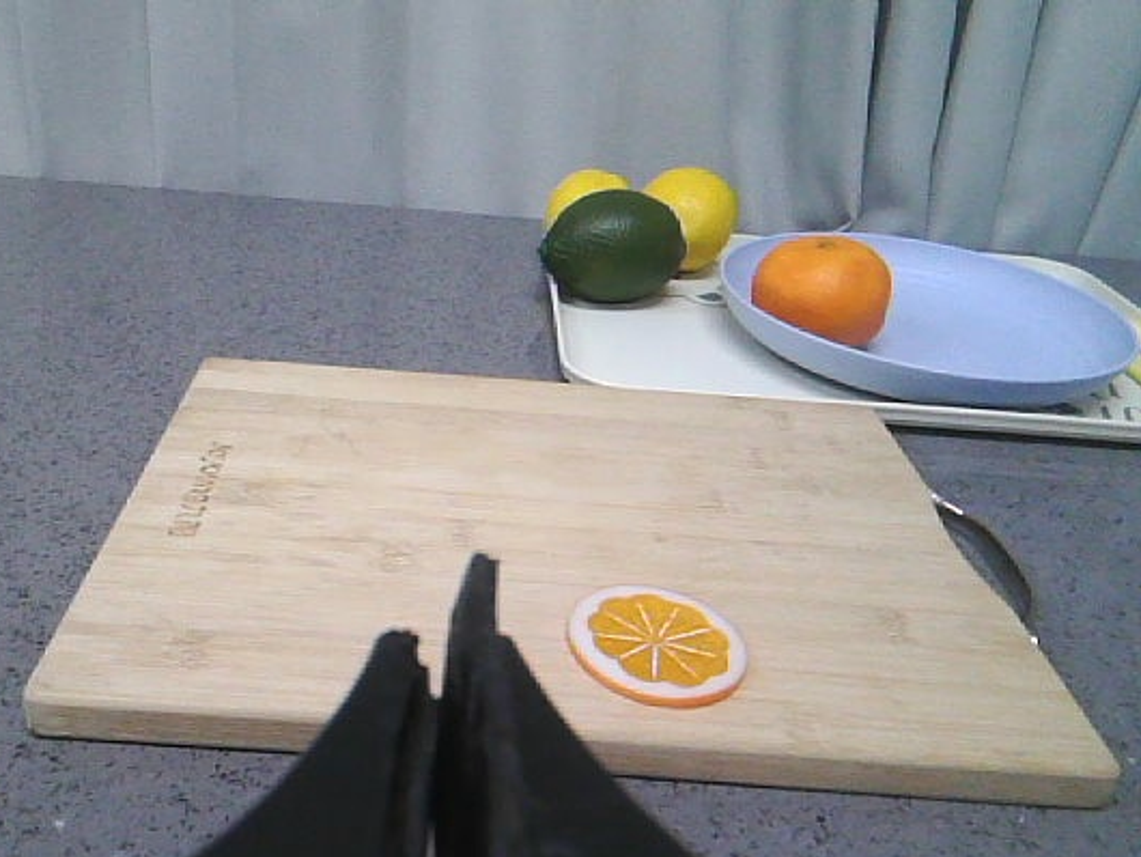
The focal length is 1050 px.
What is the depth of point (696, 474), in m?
0.448
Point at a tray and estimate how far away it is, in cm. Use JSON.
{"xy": [666, 343], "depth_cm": 60.6}
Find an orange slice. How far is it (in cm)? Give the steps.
Position in the image: (653, 644)
Opposite edges: (571, 614), (740, 678)
Apparent size = √((740 − 571)² + (678 − 614)²) = 181 px
Actual size ≈ 5.7 cm
Distance = focal length × actual size ÷ apparent size = 1050 × 5.7 ÷ 181 = 33.1 cm
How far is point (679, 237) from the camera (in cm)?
63.0
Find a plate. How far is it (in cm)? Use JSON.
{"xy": [982, 332], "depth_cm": 65.2}
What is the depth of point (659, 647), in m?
0.344
